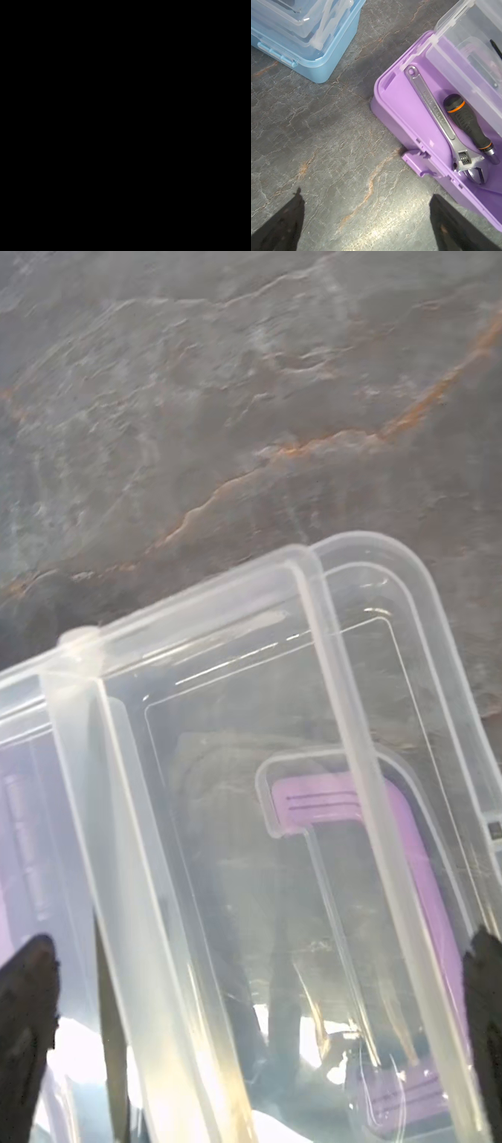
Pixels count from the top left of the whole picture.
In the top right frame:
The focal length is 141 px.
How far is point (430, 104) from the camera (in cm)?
27.0
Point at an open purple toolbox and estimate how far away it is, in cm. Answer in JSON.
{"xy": [407, 102], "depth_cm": 27.2}
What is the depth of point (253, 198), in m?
0.208
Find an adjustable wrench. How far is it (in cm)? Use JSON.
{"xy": [437, 117], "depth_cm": 26.9}
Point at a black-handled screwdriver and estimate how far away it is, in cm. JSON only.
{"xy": [465, 122], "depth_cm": 25.3}
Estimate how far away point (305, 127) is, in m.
0.237
